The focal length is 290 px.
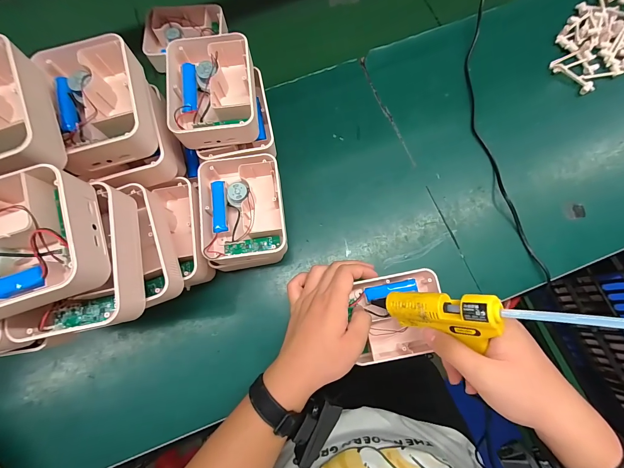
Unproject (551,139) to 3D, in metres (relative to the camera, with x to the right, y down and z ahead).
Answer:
(0.373, -0.148, 0.459)

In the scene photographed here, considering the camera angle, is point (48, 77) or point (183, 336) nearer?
point (48, 77)

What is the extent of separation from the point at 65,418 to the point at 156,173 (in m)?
0.336

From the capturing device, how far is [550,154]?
1.490ft

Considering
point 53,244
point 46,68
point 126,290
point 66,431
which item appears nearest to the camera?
point 53,244

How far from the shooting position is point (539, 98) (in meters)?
0.470

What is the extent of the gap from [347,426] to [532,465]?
21.5cm

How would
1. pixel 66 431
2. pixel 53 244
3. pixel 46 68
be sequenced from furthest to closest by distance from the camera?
pixel 66 431 → pixel 46 68 → pixel 53 244

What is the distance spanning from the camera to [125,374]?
1.278 ft

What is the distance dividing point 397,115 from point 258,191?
256 mm

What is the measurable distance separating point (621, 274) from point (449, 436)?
1.287 feet

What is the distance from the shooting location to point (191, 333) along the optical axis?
39.8 cm

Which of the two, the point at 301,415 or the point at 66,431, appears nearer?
the point at 301,415

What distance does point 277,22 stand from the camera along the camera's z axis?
1.835 feet

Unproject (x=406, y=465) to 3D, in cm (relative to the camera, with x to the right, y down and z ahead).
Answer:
(10.6, 26.1, 33.3)

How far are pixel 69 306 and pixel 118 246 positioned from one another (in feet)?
0.243

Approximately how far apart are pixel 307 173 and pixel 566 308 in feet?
2.144

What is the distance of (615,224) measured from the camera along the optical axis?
42.6cm

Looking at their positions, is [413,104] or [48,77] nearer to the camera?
[48,77]

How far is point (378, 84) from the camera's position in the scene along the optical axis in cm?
48.3

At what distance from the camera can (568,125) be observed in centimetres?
46.7

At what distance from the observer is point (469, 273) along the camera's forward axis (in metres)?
0.416

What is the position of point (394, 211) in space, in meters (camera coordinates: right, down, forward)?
(0.122, -0.033, 0.436)
